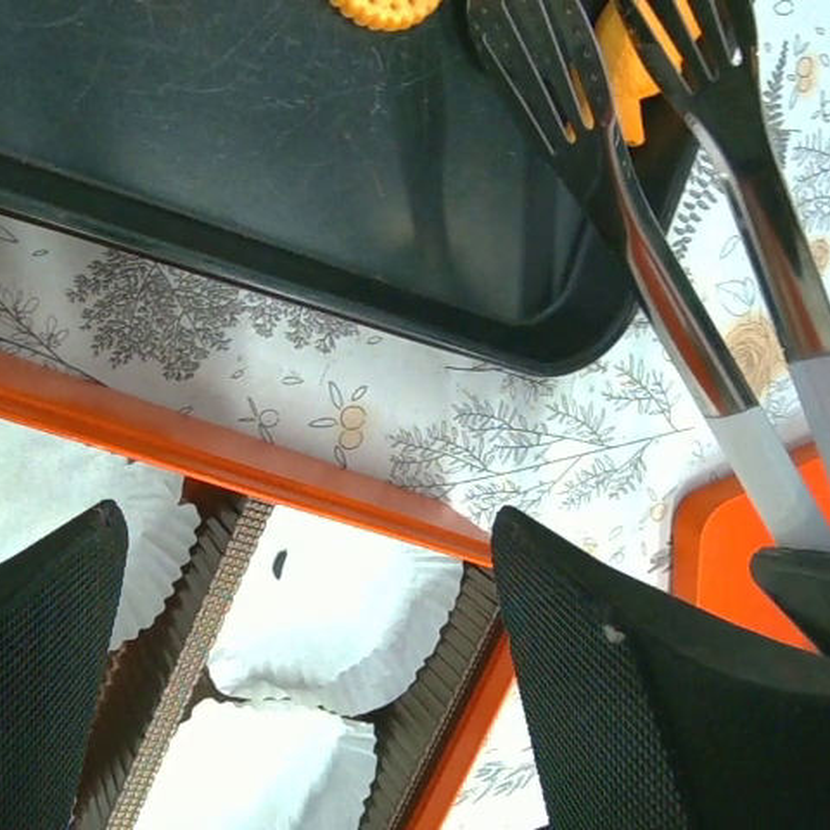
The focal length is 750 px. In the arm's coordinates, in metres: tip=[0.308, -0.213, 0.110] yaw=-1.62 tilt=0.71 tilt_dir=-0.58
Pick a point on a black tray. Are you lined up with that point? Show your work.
Black tray: pixel (270, 146)
Spot straight below the gripper: (185, 398)
Gap right in the image ~ 0.029 m
Gap up in the image ~ 0.078 m
Image right, in the arm's axes = (cos(yaw), sin(yaw)) = (cos(-1.62), sin(-1.62)) = (-0.049, -0.999)
Image up, in the arm's axes = (-sin(yaw), cos(yaw)) = (0.999, -0.049)
Move = gap right * image right + gap up * image up = 0.029 * (-0.049, -0.999) + 0.078 * (0.999, -0.049) = (0.077, -0.033) m
New position = tip + move = (0.308, -0.213) + (0.077, -0.033) = (0.385, -0.246) m
Distance to move = sqrt(0.077**2 + (-0.033)**2) = 0.084 m
Lined up (within 0.02 m)? 0.084 >= 0.02, so no
